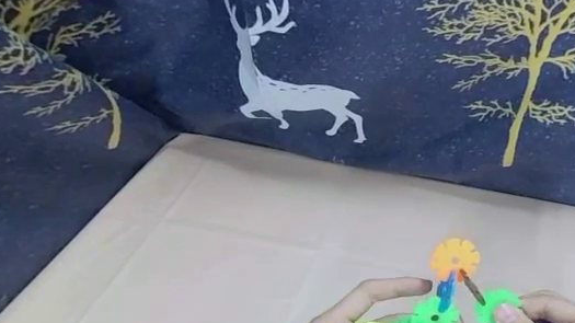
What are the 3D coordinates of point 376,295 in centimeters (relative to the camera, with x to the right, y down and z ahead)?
(5.8, 10.0, 33.7)

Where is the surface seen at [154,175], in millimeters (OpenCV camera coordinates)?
(-175, 22, 767)

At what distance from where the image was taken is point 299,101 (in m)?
0.62

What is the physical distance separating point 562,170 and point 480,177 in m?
0.10

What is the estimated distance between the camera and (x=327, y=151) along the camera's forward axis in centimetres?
73.3

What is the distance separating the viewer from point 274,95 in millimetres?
619

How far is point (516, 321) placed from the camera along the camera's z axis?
0.983ft

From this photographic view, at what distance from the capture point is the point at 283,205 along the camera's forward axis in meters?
0.69

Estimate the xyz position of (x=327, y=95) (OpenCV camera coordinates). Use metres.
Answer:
(0.046, -0.085, 0.610)

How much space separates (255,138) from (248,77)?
0.558 feet

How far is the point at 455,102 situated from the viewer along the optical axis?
0.59 metres

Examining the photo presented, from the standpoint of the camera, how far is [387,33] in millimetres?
509

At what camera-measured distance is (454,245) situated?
0.31 meters

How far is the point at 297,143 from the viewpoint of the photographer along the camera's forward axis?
29.47 inches
